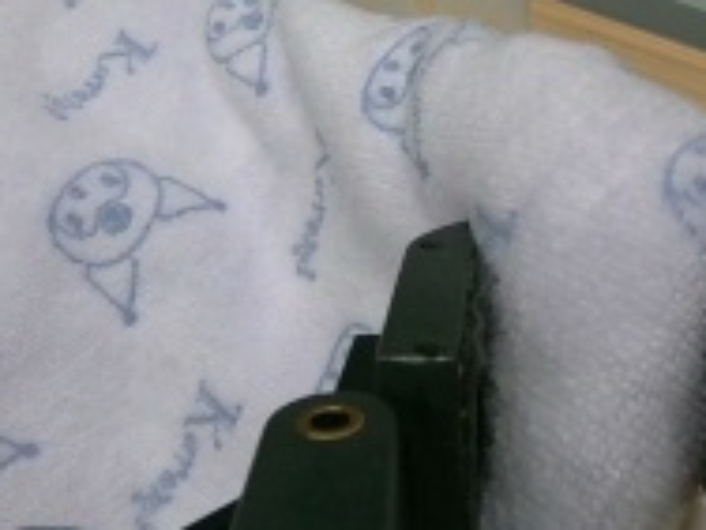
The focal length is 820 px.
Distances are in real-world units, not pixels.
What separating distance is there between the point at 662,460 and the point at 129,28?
13.5cm

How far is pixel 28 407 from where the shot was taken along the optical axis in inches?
5.84

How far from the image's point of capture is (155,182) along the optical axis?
5.82 inches

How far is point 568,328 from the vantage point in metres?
0.08

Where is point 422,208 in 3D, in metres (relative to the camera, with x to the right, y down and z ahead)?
(0.010, -0.008, 0.113)

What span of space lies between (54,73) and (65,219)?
0.099 ft

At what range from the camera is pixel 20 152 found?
0.522ft

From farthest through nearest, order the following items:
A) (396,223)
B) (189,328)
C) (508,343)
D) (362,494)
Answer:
1. (189,328)
2. (396,223)
3. (508,343)
4. (362,494)

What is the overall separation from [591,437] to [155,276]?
0.09 metres

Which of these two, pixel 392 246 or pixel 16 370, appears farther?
pixel 16 370

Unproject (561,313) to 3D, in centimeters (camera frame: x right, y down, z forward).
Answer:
(2.2, 0.5, 8.5)

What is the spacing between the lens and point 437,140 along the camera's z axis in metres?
0.11

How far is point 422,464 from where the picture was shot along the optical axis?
0.251 feet

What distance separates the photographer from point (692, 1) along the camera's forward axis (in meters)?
0.21

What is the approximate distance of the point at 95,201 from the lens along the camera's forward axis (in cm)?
15.5

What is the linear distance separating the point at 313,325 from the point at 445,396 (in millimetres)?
54

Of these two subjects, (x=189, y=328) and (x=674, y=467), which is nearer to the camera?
(x=674, y=467)

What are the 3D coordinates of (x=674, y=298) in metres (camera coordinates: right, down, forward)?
(0.034, 0.004, 0.081)

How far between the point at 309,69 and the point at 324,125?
12 mm

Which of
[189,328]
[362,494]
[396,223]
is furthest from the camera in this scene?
[189,328]

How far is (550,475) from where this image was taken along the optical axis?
82 mm

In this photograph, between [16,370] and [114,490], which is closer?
[114,490]

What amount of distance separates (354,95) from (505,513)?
0.07 metres
